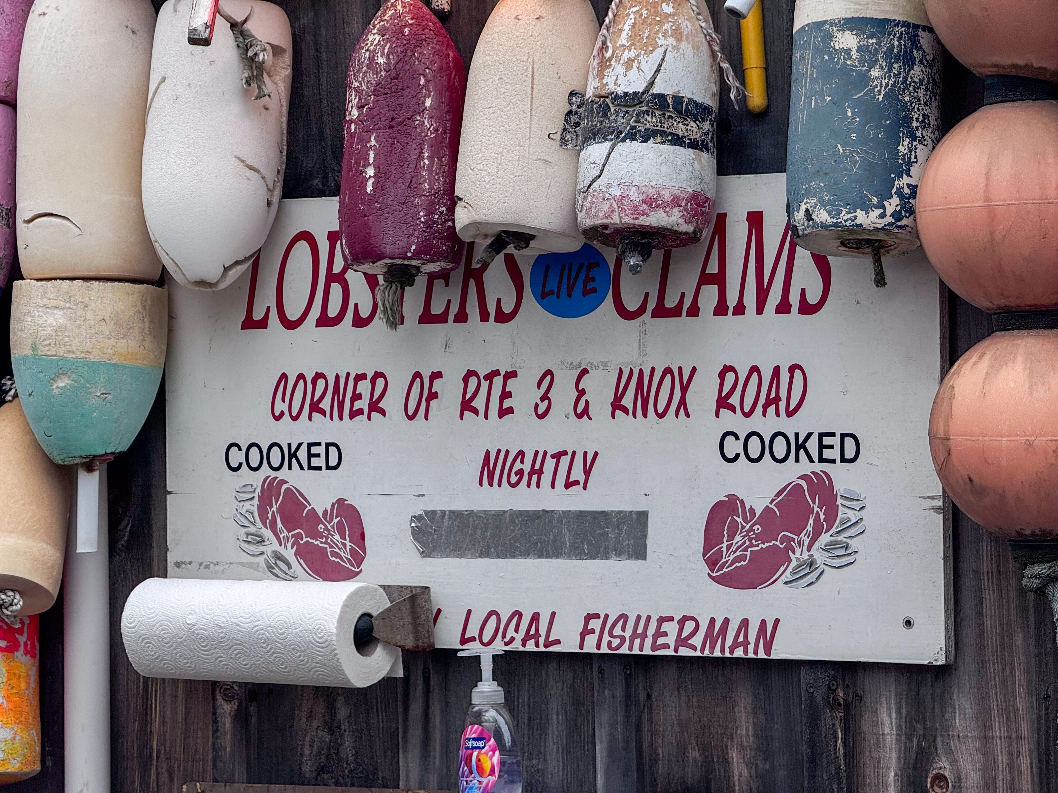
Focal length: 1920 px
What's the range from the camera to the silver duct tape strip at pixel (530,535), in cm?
around 197.3 cm
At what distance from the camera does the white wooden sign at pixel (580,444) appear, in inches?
around 77.4 in
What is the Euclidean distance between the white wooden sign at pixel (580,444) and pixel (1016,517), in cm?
around 46.9 cm
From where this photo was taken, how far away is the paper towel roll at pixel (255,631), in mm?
around 1936 mm
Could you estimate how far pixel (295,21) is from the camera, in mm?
around 2093 mm
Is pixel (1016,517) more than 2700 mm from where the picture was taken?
no
